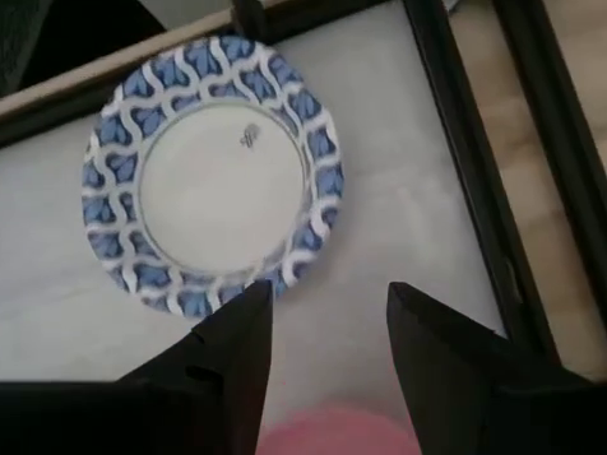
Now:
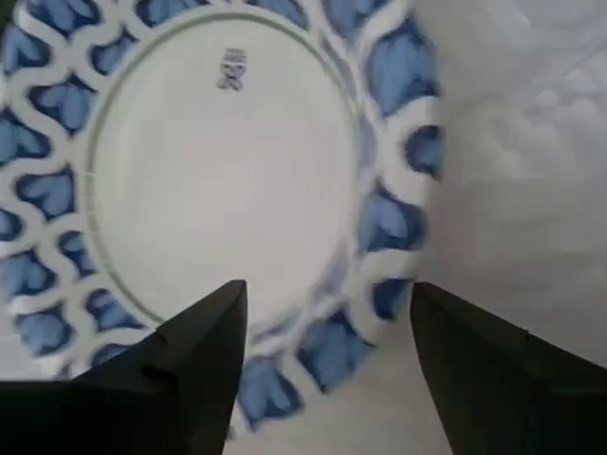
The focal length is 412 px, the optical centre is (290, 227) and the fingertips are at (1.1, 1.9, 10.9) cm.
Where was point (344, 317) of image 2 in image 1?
[279, 273]
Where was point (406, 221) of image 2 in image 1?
[315, 241]
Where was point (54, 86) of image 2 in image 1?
[147, 109]
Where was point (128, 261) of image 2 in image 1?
[160, 222]
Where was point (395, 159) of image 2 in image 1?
[318, 216]
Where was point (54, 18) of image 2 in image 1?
[164, 78]
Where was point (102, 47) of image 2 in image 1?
[181, 98]
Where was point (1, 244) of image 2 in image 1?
[90, 188]
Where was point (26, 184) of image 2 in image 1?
[112, 158]
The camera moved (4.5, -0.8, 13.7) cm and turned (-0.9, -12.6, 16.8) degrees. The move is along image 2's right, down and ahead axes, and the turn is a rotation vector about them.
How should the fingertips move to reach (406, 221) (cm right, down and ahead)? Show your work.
In image 1: (315, 241)
Lens distortion: small, but the shift is too small to rely on once the turn is undone
Estimated depth ≈ 9.2 cm
Right of the camera = (x - centre x) * depth / focal length = (406 - 290) * 9.2 / 412 = 2.6 cm
Down from the camera = (y - centre y) * depth / focal length = (221 - 227) * 9.2 / 412 = -0.1 cm
From the fingertips = (right, down, depth) - fingertips = (2.6, -0.1, 9.2) - (1.1, 1.9, 10.9) = (1.5, -2.0, -1.7) cm
Between the fingers? no
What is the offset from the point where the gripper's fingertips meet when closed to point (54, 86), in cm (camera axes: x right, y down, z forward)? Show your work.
In image 1: (147, 109)
Lens distortion: small
Without the rotation = (147, 109) rotated by (0.9, 12.6, -16.8) degrees = (214, 140)
Shift in x = 214 - 54 = 160 px
Pixels from centre = 214 - 290 = -76 px
Depth = (focal length * move right - pixels from centre * move ahead) / shift = (412 * 4.5 - (-76) * 13.7) / 160 = (1854 - (-1041.2)) / 160 = 2895.2 / 160 = 18.1 cm
Right of the camera ≈ -10.5 cm
Down from the camera ≈ -6.3 cm
From the fingertips = (right, down, depth) - fingertips = (-10.5, -6.3, 18.1) - (1.1, 1.9, 10.9) = (-11.6, -8.2, 7.2) cm
Between the fingers? no
